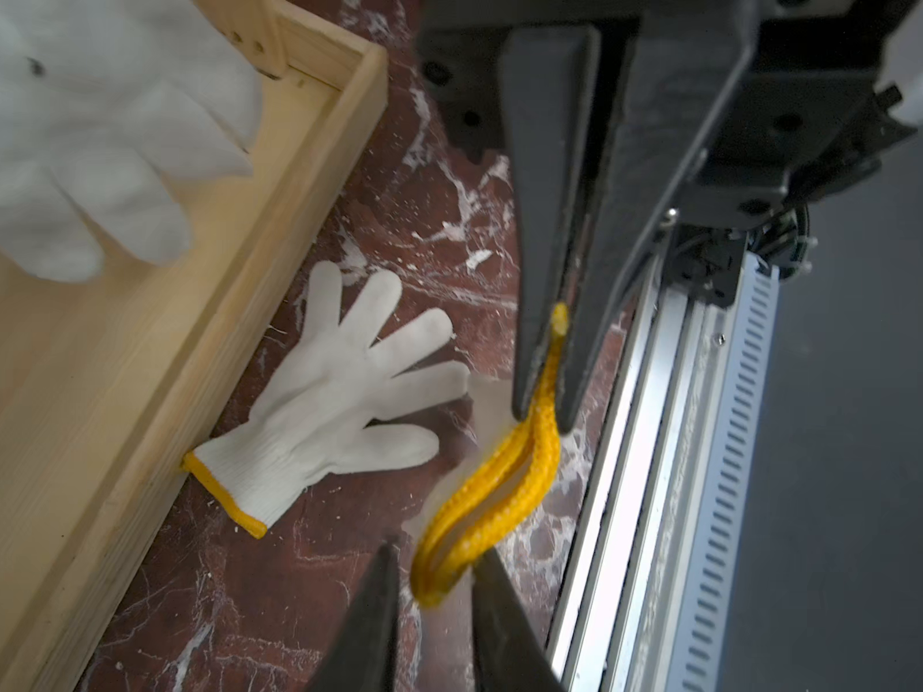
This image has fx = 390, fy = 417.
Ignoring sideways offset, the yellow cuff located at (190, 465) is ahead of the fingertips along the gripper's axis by 0.135 m.
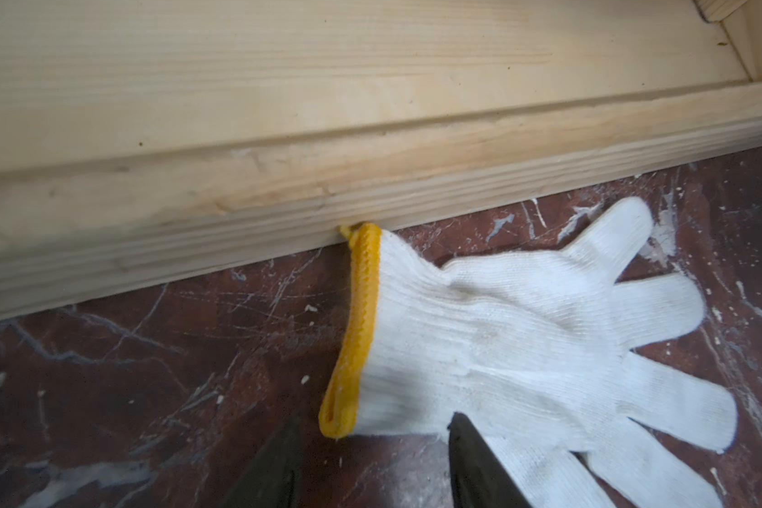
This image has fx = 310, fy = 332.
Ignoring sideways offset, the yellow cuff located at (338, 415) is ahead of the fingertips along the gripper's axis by 0.008 m.
